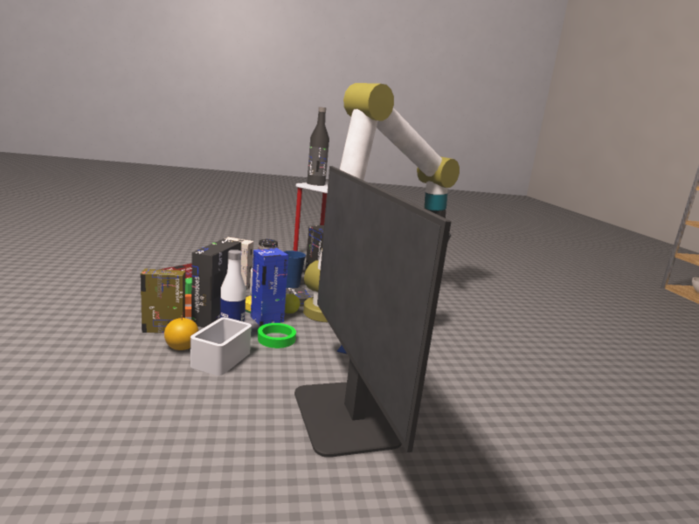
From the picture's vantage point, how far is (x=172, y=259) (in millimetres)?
1748

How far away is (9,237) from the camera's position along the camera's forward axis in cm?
180.3

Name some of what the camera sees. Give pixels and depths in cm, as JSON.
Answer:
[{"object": "bottle", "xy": [233, 290], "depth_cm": 113.6}, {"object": "box", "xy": [268, 286], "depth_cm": 126.6}]

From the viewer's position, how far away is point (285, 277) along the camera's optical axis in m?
1.288

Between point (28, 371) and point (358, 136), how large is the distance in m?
0.935

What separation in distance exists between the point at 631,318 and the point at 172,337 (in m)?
1.505

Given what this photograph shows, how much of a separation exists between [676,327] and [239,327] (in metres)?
1.467

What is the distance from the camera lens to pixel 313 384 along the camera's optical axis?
102.0 cm

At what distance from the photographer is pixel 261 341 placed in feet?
3.899

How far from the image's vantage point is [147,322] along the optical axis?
1179mm

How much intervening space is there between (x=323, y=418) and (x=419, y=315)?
0.393 m

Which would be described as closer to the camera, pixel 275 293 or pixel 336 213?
pixel 336 213

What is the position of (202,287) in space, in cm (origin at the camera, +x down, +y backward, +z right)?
(6.6, -121.4, -37.7)

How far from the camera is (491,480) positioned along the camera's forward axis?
809 mm

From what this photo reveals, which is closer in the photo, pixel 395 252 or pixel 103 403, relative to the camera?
pixel 395 252

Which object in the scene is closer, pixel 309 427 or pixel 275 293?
pixel 309 427

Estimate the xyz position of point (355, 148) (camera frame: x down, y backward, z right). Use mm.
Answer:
(-307, -1279, 15)

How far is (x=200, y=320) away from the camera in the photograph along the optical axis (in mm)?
1241
